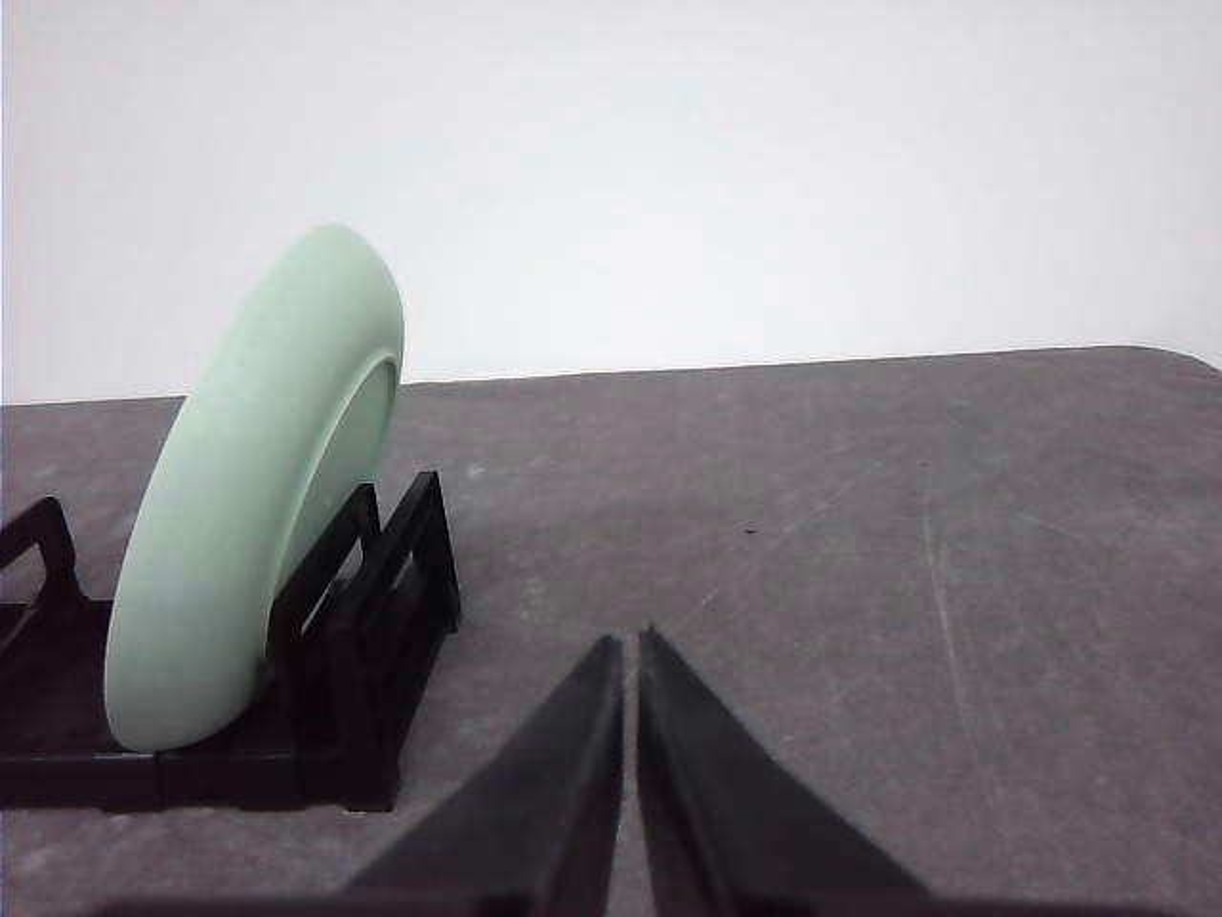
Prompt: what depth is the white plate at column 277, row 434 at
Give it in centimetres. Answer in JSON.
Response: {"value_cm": 25.0}

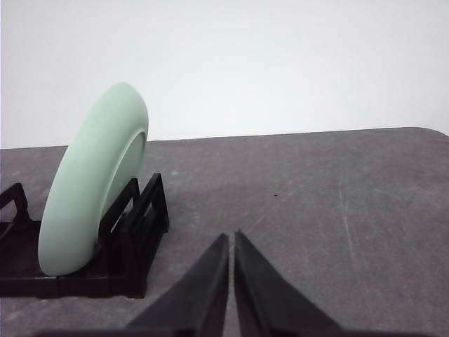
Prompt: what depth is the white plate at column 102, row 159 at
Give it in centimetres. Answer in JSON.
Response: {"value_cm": 25.0}

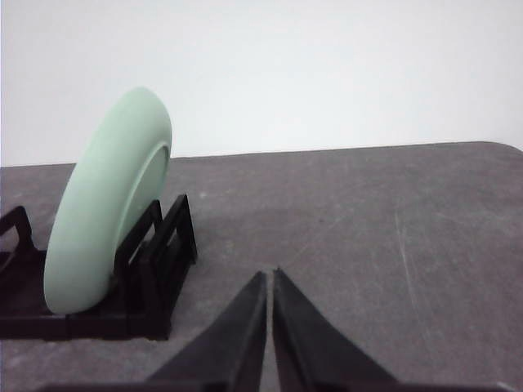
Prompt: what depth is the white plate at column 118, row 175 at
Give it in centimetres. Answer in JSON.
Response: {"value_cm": 24.9}

